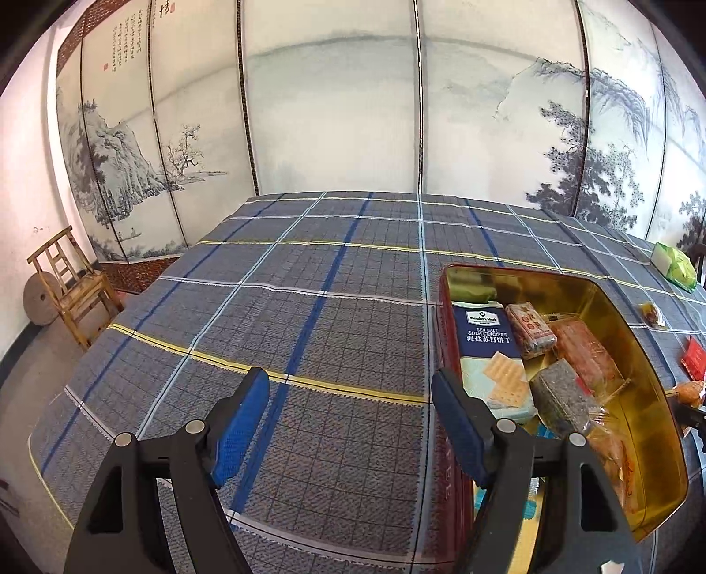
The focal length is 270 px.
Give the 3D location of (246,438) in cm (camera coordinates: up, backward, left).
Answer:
(-4.8, -8.1, 3.6)

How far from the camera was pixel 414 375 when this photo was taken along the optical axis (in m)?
0.194

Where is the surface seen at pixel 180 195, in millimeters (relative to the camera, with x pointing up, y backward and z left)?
(430, -893, 698)

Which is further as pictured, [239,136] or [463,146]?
[239,136]

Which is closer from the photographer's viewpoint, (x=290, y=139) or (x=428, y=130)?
(x=428, y=130)

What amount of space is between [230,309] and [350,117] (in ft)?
2.009

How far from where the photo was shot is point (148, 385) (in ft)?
0.605

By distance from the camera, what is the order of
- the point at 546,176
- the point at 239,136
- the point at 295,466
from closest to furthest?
the point at 295,466 < the point at 546,176 < the point at 239,136

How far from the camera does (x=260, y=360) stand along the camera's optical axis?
211 mm

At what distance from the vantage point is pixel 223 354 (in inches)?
8.49

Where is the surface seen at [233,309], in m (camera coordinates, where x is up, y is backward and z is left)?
(-0.009, -0.265, 0.123)

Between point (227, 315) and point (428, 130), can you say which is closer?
point (227, 315)

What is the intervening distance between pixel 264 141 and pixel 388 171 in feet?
1.250

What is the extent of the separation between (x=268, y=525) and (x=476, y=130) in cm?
81.4

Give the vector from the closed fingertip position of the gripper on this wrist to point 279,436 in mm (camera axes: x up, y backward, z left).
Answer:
(-54, -28, 47)

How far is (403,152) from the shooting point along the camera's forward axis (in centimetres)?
63.9

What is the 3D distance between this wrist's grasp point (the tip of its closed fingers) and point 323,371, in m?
0.076

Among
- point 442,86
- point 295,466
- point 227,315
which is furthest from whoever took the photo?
point 442,86

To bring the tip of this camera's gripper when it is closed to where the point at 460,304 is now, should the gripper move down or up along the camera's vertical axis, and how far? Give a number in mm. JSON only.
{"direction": "up", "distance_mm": 31}

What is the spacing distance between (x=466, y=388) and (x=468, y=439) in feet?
0.305

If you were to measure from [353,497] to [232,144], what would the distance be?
92.1cm

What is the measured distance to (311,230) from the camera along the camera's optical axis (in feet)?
1.357

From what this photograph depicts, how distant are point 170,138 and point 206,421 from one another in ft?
3.750

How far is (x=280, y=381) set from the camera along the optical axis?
0.636 ft

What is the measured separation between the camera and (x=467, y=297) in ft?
0.768

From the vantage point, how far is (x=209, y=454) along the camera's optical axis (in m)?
0.062

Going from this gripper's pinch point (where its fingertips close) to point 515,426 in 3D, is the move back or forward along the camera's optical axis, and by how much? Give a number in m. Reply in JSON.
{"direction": "back", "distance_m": 0.060}
